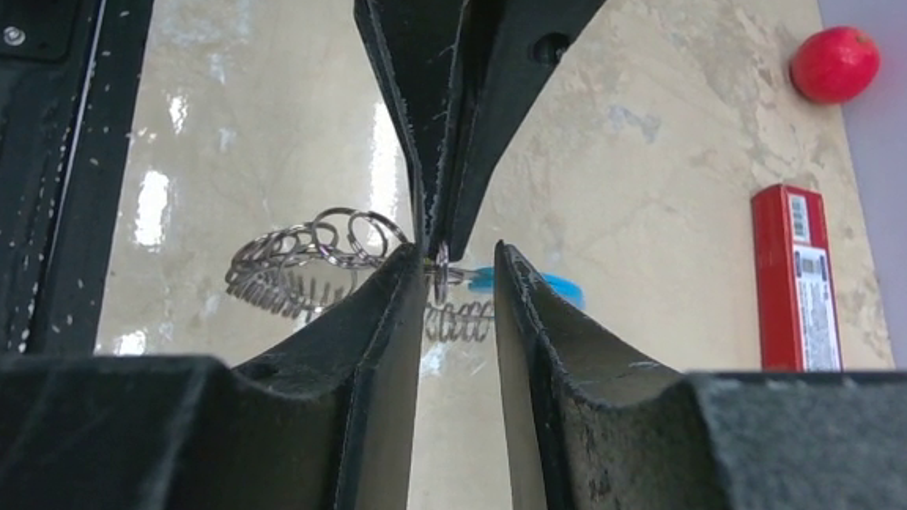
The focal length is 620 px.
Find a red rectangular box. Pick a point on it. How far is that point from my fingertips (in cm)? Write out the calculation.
Where the fingertips would meet: at (457, 255), depth ≈ 14.9 cm
Red rectangular box: at (799, 321), depth ≈ 53.4 cm
Ahead = object depth - fingertip depth = 53.4 - 14.9 = 38.5 cm
Right of the fingertips ≈ 29.4 cm
Down from the fingertips ≈ 10.5 cm
Straight-line distance = √(ahead² + right² + down²) = √(38.5² + 29.4² + 10.5²) = 49.6 cm
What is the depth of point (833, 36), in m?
0.63
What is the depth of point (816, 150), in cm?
65.4
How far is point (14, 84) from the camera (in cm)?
45.6
